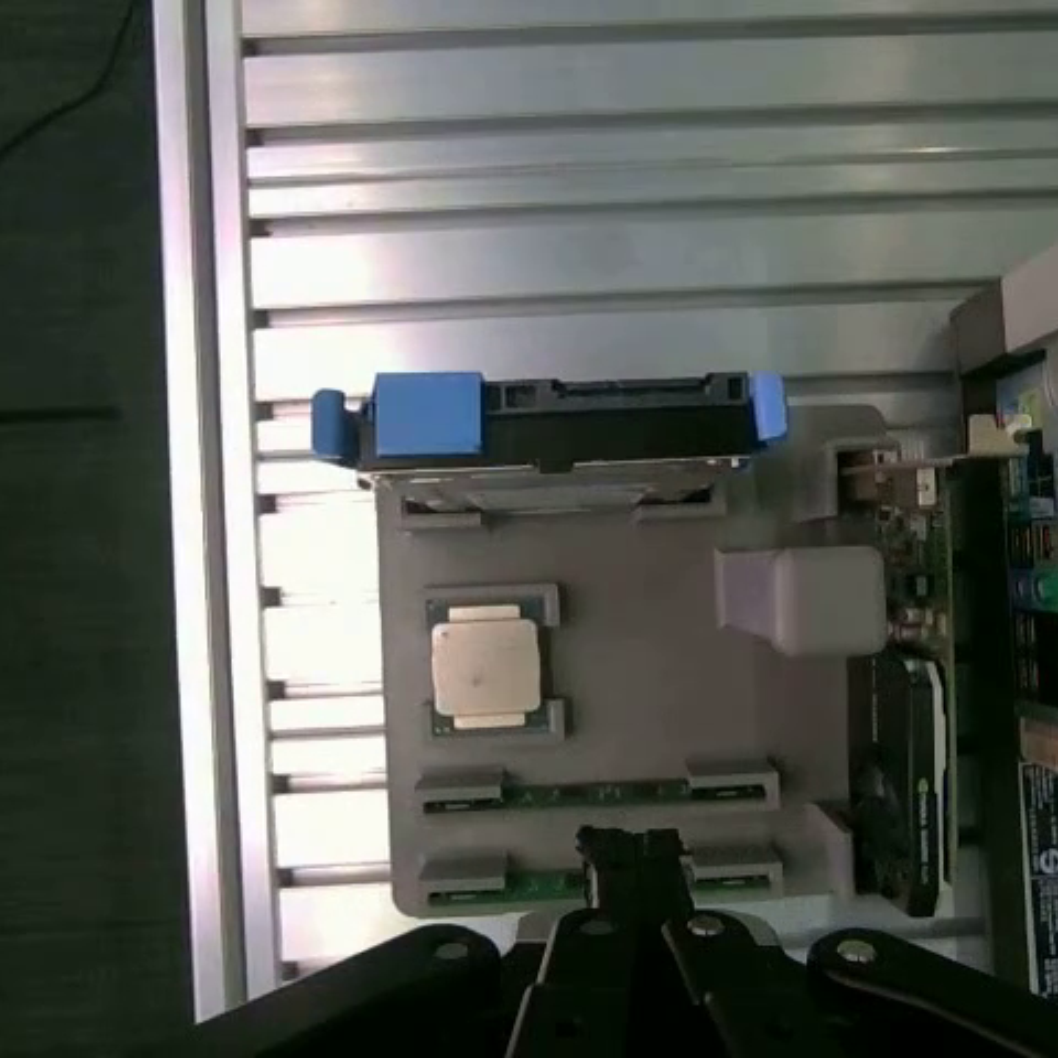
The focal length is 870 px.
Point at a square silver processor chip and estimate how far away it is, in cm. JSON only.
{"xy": [486, 668], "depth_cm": 35.1}
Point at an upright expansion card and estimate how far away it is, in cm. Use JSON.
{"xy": [909, 750], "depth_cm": 29.6}
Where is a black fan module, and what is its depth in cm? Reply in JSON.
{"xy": [547, 419], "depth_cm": 22.0}
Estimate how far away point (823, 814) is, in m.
0.352
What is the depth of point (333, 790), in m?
0.369
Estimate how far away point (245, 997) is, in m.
0.370
